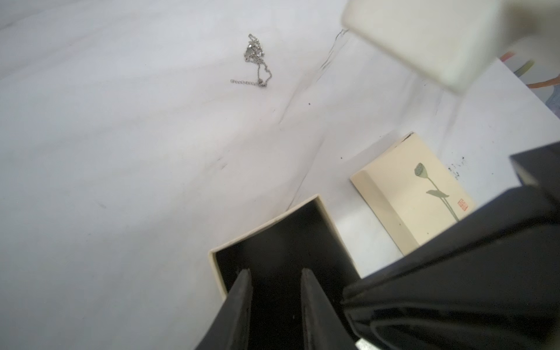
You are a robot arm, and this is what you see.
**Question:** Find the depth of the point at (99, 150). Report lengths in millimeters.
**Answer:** 159 mm

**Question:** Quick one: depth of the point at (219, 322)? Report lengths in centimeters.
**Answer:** 6.4 cm

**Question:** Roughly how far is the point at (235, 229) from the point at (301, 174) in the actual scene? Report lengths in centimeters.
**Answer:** 7.5 cm

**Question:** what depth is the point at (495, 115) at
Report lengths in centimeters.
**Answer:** 28.6 cm

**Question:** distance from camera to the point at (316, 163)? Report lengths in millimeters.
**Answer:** 195 mm

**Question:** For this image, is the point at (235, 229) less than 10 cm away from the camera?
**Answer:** no

